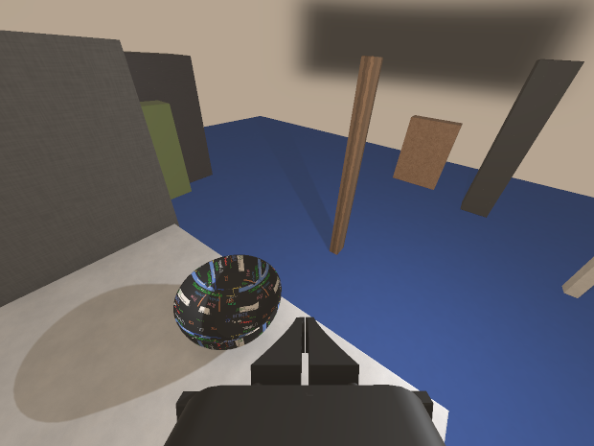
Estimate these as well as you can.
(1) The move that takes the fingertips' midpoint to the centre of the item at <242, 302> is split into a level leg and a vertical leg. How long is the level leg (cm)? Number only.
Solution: 21.8
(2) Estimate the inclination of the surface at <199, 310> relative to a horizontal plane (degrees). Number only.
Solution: 48
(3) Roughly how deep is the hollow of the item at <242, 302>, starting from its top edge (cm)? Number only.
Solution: 8.3
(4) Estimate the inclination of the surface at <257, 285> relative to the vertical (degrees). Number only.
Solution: 40
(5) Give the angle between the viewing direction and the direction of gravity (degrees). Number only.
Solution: 53
